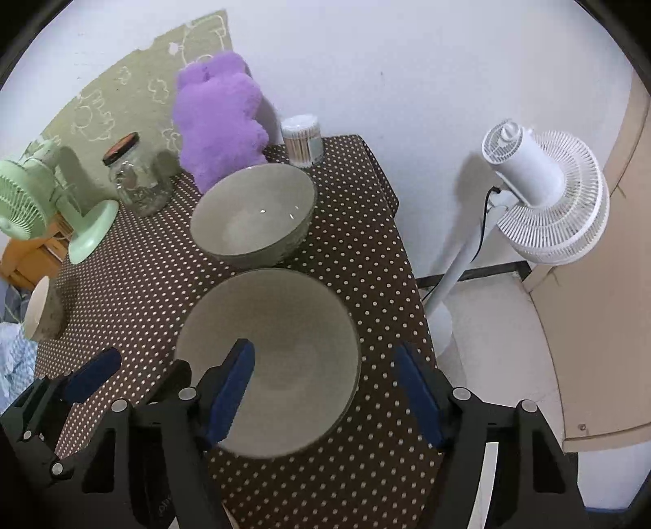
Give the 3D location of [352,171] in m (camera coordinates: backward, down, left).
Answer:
(-0.335, -0.153, -0.042)

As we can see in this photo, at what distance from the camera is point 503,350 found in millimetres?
818

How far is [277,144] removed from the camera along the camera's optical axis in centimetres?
40.6

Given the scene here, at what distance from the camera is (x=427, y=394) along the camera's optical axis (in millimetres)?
77

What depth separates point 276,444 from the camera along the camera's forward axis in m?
0.120

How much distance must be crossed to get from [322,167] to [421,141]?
0.794 ft

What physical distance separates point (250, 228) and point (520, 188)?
1.402 feet

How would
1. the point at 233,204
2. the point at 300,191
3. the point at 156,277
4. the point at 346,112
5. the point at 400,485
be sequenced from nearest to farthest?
the point at 400,485 < the point at 300,191 < the point at 233,204 < the point at 156,277 < the point at 346,112

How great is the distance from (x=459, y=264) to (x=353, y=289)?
430 millimetres

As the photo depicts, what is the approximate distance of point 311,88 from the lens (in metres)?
0.324

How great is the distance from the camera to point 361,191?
1.016ft

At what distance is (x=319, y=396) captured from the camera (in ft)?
0.470

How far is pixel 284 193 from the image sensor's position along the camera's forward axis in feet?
0.819

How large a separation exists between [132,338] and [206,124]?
29.3 centimetres

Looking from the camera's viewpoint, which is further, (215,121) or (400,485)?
(215,121)

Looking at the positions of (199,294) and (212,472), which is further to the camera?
(199,294)

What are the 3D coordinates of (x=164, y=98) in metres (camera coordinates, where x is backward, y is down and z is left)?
(-0.279, -0.307, 0.270)
